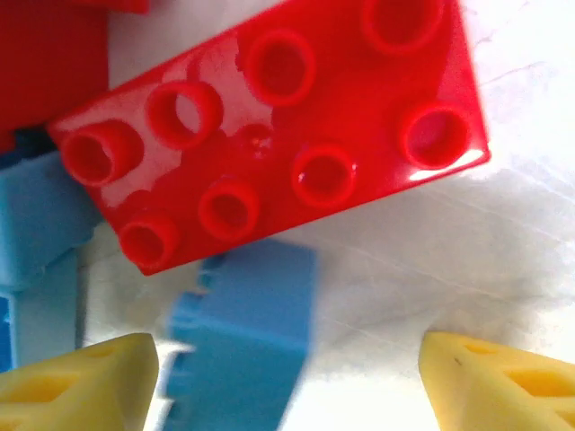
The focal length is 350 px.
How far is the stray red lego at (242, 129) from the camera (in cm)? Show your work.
True span ≈ 5.8 cm
Opposite edges: (85, 183), (468, 53)
Span in pixels = √((468 - 85)² + (183 - 53)²) = 404 px
Distance = focal length × true span / span in pixels = 350 × 5.8 / 404 = 5.0 cm
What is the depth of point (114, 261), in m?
0.091
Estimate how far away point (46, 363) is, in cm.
7.3
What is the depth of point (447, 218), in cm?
7.6
